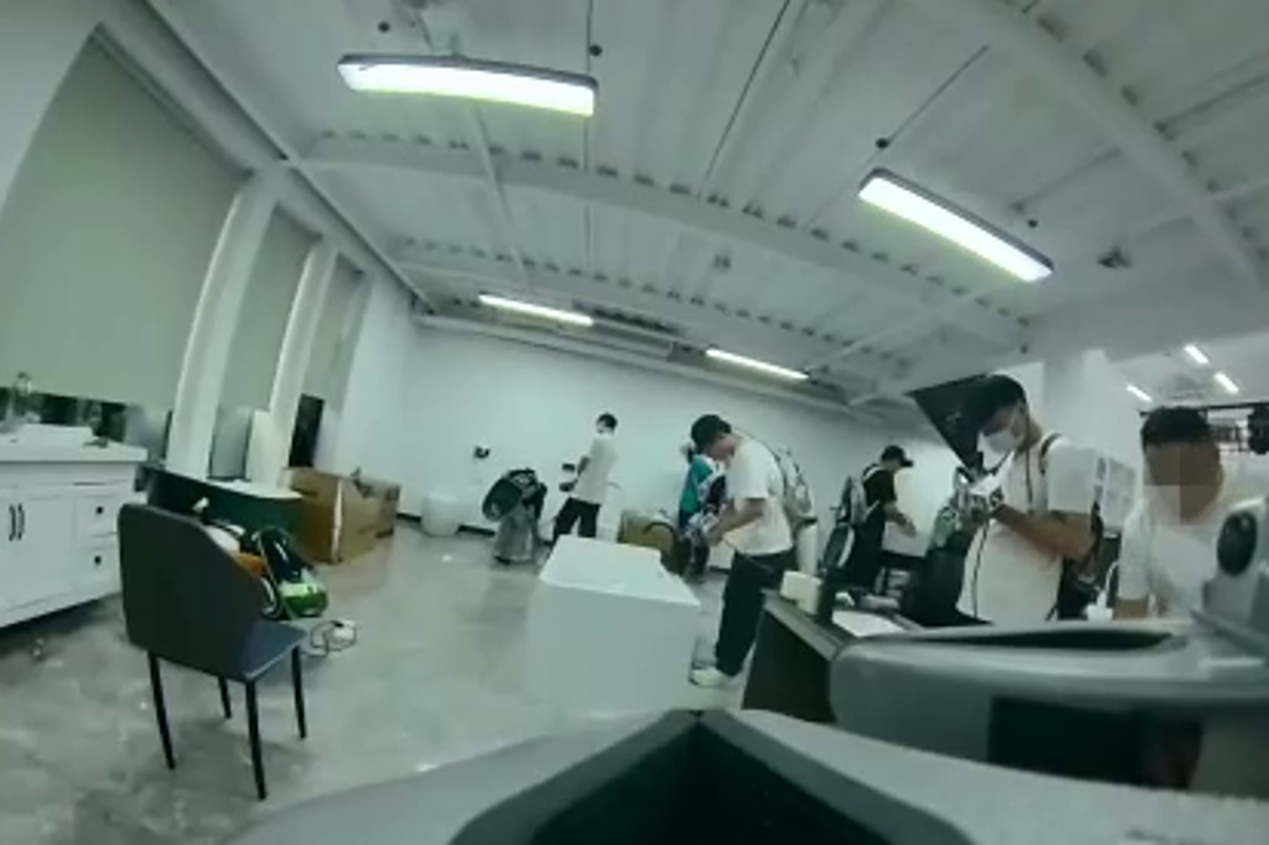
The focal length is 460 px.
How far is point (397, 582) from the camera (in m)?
3.04
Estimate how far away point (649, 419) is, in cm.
518.3
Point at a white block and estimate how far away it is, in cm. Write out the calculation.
Position in the image: (606, 619)
Edges: (526, 613), (691, 650)
Apparent size = sqrt((691 - 526)^2 + (650 - 613)^2) = 169 px
True size: about 74.7 cm
Depth = focal length * true size / apparent size = 460 * 74.7 / 169 = 203.3 cm
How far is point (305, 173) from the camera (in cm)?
232.9
